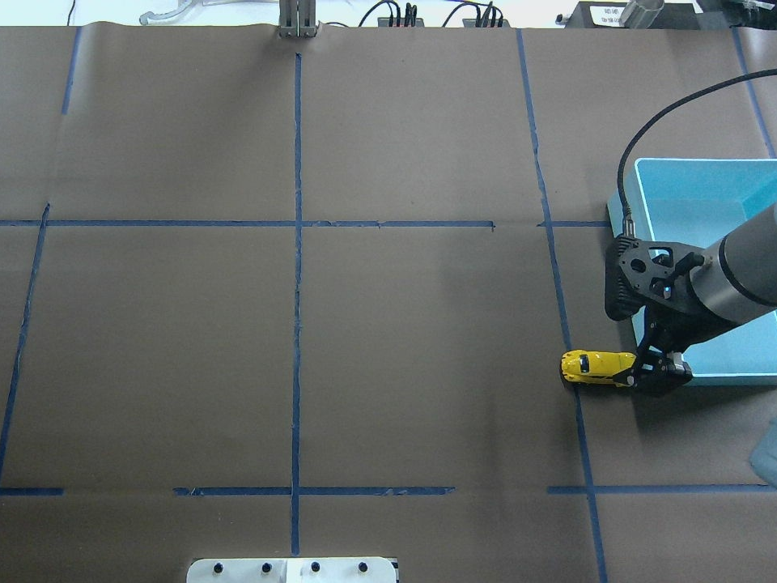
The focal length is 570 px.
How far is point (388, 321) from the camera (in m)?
0.84
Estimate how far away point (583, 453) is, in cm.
77.9
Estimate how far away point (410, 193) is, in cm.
92.2
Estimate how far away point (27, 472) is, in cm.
76.1
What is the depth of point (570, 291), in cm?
85.7
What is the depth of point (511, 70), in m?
1.01
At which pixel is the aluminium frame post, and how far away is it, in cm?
(297, 19), 99.2 cm
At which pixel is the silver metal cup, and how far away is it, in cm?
(635, 14), 107.6 cm
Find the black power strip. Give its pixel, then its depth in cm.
(410, 19), 112.3 cm
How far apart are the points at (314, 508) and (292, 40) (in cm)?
78.9
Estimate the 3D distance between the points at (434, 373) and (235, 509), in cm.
33.3
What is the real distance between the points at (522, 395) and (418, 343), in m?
0.16
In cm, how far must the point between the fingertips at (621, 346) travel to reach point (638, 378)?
7.2
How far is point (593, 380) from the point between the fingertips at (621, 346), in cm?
12.2
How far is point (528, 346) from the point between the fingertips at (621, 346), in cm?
15.1
